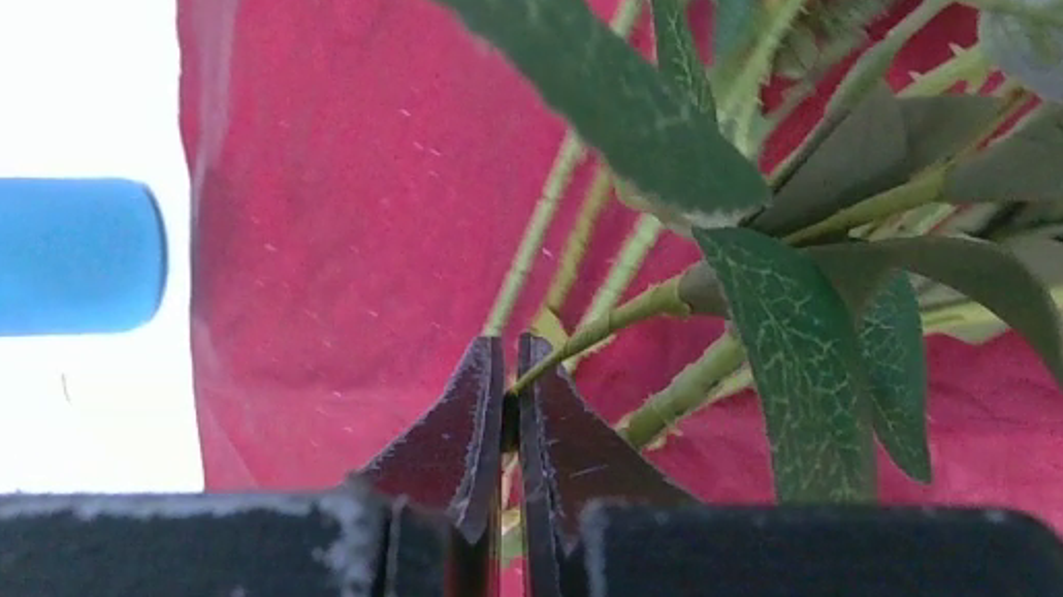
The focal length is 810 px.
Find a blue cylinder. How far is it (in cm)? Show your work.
Location: (5, 257)
Edge pixels: (8, 178), (8, 335)
Span in pixels = 335 - 178 = 157 px
Physical span: about 8.8 cm
Depth = focal length * physical span / span in pixels = 810 * 8.8 / 157 = 45.4 cm
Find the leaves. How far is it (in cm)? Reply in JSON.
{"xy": [787, 325], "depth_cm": 11.0}
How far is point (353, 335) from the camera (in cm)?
35.5
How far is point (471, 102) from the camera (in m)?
0.30
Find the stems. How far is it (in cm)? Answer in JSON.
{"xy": [578, 248], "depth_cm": 26.5}
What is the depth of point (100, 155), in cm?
55.1
